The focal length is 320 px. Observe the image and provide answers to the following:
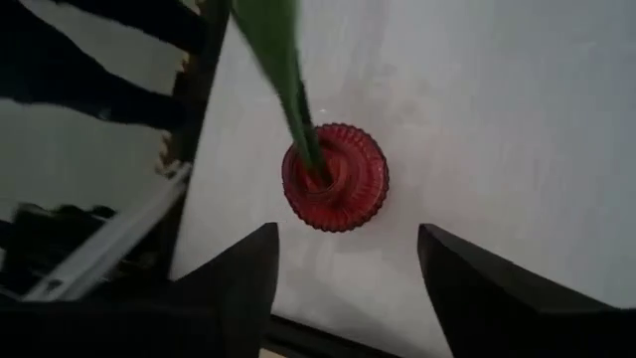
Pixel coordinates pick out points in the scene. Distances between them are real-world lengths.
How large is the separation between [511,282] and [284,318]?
8.85 inches

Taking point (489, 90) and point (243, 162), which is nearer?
point (489, 90)

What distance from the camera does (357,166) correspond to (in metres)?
0.160

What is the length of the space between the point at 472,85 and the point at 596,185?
0.107 m

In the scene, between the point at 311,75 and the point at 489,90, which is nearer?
the point at 489,90

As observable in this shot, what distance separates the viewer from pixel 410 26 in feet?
0.832

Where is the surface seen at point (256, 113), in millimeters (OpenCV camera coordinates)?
(-55, -58, 280)

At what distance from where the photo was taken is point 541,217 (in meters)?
0.221

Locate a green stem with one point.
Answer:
[283,69]

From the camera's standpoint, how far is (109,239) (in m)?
0.248

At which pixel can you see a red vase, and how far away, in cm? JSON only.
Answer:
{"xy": [337, 176], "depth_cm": 15.9}

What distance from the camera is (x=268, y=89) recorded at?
0.915 feet

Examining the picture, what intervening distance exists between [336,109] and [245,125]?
81 millimetres

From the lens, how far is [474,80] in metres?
0.239

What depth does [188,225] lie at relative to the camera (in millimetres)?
288

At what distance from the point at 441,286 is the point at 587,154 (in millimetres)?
202

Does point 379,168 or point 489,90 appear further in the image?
point 489,90

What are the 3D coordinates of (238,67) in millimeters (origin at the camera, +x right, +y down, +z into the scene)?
(-74, -101, 288)

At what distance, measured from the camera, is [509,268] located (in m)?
0.073
